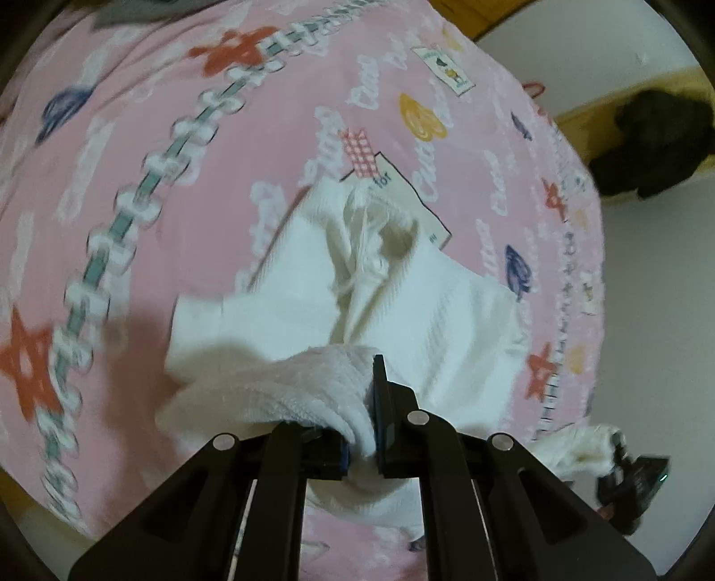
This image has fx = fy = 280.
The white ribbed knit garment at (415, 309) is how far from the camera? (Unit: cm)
Approximately 37.6 cm
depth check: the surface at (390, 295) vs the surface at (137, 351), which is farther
The surface at (390, 295)
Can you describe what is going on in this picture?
A dark gripper is holding part of a white garment lying on a pink patterned cloth, with another dark gripper visible near the right edge.
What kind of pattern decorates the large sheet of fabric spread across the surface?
It is printed with stars, scribbled shapes, lettering and chain-like stripes.
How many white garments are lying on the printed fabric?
Just one
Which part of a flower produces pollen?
The anther
